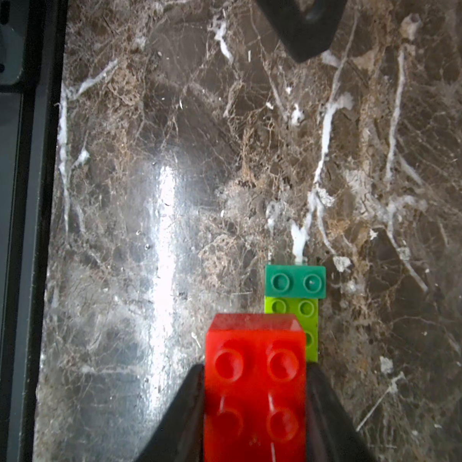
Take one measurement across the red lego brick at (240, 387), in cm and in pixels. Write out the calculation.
Real size ≈ 3.0 cm
Edge pixels: (205, 387), (305, 387)
Apparent size = 305 - 205 = 100 px
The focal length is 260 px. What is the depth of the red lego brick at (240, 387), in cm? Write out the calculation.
Distance = focal length × real size / apparent size = 260 × 3.0 / 100 = 7.8 cm
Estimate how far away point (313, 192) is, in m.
0.166
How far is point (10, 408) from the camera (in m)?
0.163
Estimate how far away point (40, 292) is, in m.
0.169
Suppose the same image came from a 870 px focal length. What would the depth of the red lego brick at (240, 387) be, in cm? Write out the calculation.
Distance = focal length × real size / apparent size = 870 × 3.0 / 100 = 26.1 cm
